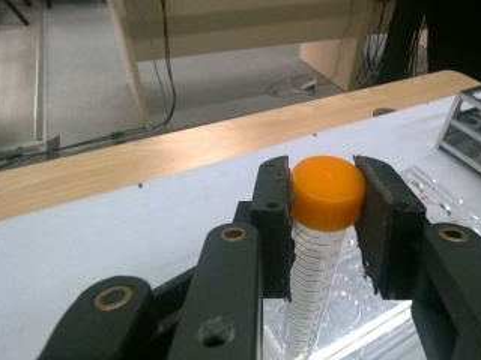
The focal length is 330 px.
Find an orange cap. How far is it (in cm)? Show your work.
Position in the image: (325, 189)
Endpoints: (295, 194), (363, 194)
Span in pixels = 363 - 295 = 68 px
Actual span ≈ 1.9 cm
Depth = focal length · actual span / span in pixels = 330 · 1.9 / 68 = 9.2 cm
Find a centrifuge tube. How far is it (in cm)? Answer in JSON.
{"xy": [322, 234], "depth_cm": 9.4}
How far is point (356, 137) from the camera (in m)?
0.394
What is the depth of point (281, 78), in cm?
211.3
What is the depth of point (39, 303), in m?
0.216
